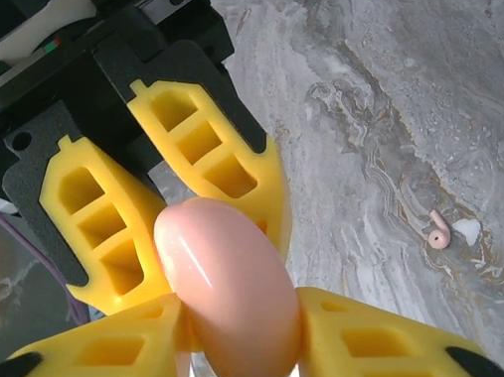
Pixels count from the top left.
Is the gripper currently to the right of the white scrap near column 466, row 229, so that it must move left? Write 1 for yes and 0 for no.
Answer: 0
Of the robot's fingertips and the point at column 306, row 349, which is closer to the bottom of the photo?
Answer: the point at column 306, row 349
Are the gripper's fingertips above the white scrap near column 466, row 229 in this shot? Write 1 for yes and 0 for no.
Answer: 0
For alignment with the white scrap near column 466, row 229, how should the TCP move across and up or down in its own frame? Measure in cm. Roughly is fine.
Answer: right 18 cm, down 12 cm
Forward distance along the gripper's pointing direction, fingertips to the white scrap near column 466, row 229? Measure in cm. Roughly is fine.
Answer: 19 cm
